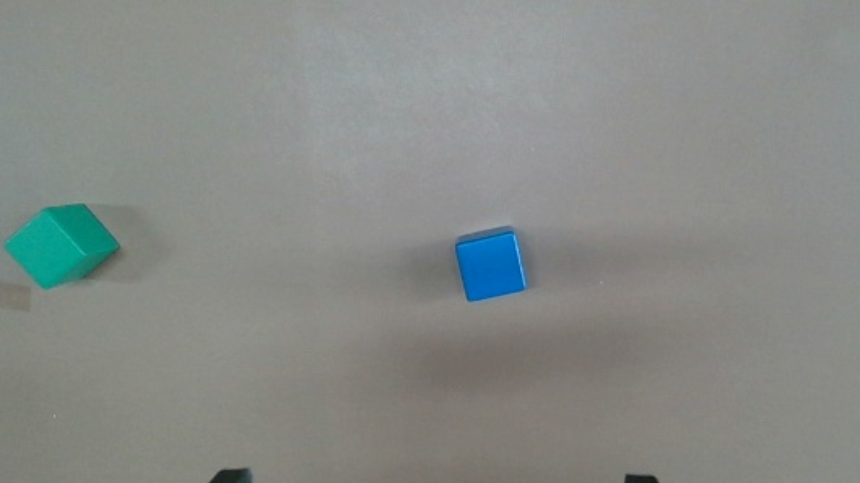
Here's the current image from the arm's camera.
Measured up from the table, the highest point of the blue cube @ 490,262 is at 0.051 meters.
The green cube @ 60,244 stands 0.048 meters high.
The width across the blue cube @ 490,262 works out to 0.050 meters.
